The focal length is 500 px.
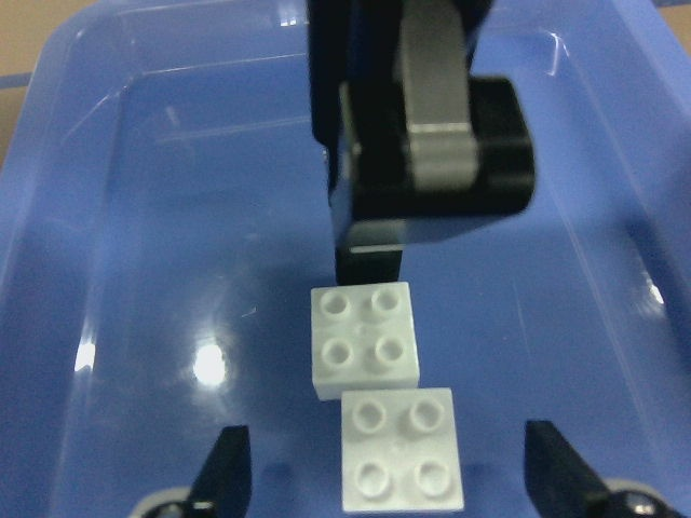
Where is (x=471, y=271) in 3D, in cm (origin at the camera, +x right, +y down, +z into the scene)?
(4.5, 0.5, 18.5)

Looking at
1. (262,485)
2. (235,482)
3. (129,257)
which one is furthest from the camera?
(129,257)

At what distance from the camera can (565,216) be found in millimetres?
194

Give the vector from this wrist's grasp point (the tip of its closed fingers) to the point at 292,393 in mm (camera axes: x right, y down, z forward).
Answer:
(-30, -13, 7)

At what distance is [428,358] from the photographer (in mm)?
170

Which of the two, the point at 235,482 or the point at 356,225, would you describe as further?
the point at 235,482

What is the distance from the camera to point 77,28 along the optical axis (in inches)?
8.90

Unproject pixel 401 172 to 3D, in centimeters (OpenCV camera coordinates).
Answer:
(0.7, -1.2, 6.8)

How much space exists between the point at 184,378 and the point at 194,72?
15.5cm

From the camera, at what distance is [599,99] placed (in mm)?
218

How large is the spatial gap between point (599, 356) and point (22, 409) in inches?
7.37

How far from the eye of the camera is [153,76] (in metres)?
0.249

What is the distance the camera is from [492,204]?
7.0 centimetres

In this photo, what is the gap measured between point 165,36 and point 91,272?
122 mm

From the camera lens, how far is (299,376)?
0.170m

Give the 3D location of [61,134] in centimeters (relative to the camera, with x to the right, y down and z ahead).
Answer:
(-11.8, -5.1, 20.5)

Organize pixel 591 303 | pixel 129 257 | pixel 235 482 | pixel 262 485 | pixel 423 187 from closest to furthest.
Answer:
pixel 423 187 → pixel 235 482 → pixel 262 485 → pixel 591 303 → pixel 129 257

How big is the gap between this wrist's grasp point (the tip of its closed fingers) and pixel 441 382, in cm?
2.6

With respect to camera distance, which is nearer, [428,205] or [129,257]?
[428,205]

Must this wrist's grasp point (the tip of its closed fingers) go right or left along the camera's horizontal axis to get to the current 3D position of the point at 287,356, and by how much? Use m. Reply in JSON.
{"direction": "left", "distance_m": 0.033}

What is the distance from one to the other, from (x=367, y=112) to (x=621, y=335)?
5.49 inches

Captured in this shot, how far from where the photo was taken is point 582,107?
0.221 meters

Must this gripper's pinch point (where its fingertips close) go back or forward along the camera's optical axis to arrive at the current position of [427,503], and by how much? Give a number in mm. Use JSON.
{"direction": "back", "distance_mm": 31}

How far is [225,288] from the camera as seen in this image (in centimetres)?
18.9

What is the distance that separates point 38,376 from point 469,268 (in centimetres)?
15.3

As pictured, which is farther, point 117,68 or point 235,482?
point 117,68

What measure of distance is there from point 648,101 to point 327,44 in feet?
0.507
